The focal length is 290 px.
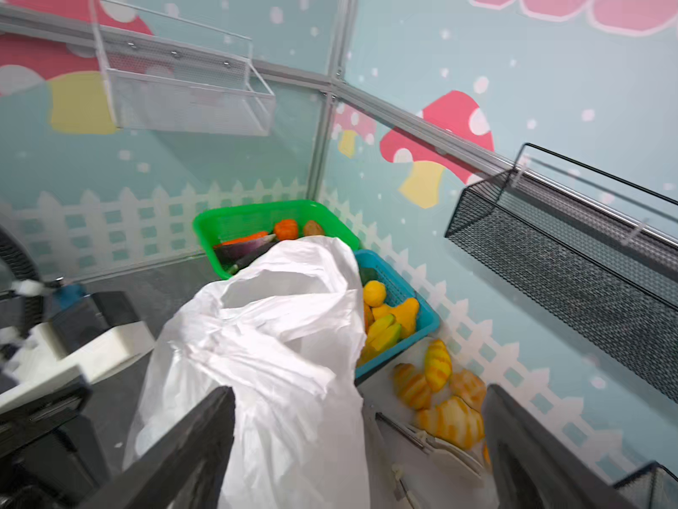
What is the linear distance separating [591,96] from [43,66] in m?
0.850

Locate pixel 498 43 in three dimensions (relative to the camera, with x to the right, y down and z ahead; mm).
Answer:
(280, -345, 467)

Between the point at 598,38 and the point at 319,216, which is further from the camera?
the point at 319,216

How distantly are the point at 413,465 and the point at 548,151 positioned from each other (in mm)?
513

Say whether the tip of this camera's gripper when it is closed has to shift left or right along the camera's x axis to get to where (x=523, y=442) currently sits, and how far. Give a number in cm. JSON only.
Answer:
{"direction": "right", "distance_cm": 4.1}

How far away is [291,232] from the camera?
828mm

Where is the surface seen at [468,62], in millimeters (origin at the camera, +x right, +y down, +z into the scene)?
(246, -339, 510)

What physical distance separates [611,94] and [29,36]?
0.864m

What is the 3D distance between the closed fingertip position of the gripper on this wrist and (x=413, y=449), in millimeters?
493

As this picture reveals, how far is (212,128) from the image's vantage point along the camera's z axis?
52.7 cm

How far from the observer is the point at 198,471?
0.084m

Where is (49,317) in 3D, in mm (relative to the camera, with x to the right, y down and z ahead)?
(-174, 35, 186)

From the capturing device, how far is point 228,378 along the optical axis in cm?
19.5

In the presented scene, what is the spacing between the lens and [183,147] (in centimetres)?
65.9

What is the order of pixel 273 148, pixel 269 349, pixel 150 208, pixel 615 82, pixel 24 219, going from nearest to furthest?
pixel 269 349
pixel 615 82
pixel 24 219
pixel 150 208
pixel 273 148

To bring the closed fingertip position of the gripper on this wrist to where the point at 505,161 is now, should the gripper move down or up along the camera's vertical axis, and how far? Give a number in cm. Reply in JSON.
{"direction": "up", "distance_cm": 19.6}

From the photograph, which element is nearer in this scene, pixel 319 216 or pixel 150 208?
pixel 150 208

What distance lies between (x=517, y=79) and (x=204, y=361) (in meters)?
0.586

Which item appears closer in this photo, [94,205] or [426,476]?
[426,476]

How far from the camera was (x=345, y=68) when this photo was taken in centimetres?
74.7

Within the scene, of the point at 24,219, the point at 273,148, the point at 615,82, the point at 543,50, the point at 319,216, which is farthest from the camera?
the point at 319,216

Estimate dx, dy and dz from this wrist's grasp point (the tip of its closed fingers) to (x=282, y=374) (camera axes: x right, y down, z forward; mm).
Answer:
(-42, 27, 98)

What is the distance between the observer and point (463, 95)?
529 millimetres

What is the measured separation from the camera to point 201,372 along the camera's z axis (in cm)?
20.3

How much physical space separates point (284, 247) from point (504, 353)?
20.47 inches

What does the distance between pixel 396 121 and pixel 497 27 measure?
0.756ft

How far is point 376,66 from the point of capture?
670 mm
